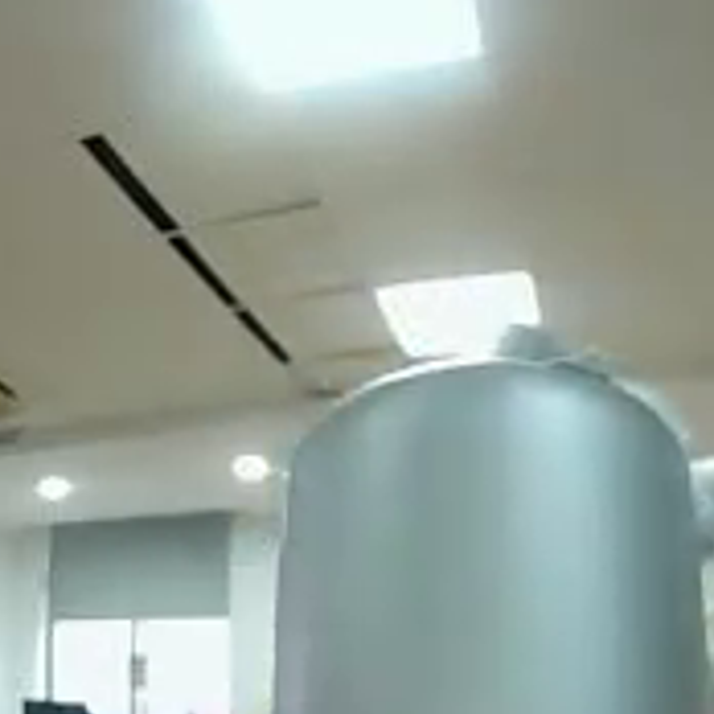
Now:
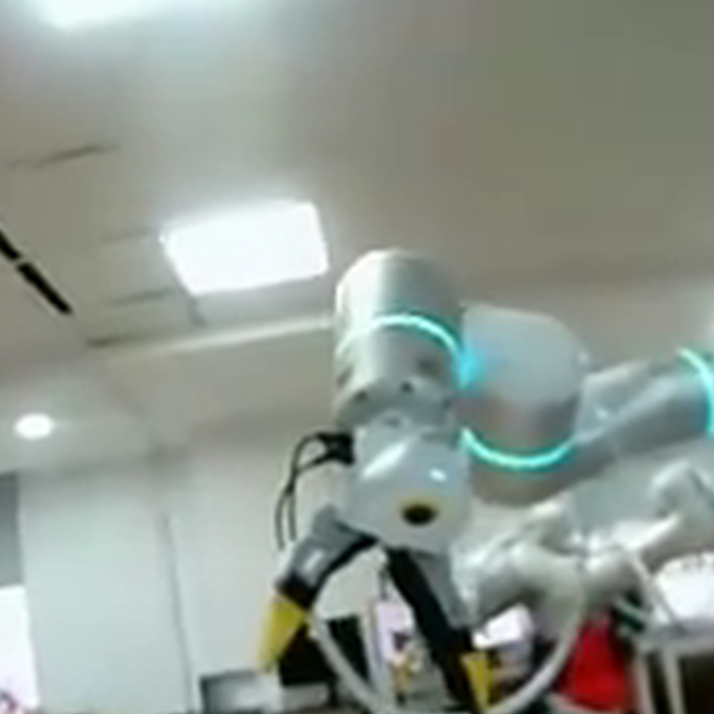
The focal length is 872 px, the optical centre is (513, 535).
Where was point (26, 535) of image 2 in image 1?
[235, 572]
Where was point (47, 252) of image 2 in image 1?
[264, 301]
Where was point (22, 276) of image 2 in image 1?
[241, 322]
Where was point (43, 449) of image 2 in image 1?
[256, 491]
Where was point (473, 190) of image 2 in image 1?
[687, 270]
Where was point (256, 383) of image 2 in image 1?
hidden
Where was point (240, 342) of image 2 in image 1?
hidden
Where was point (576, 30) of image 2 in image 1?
out of view
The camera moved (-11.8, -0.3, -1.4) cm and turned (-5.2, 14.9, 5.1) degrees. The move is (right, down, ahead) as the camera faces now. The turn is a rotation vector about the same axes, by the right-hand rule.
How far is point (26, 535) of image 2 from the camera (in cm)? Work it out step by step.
Same point in image 1: (235, 572)
Lens distortion: too large to triangulate
Depth ≈ 474.8 cm
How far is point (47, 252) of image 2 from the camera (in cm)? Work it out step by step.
Same point in image 1: (264, 301)
Lens distortion: too large to triangulate
Depth ≈ 282.0 cm
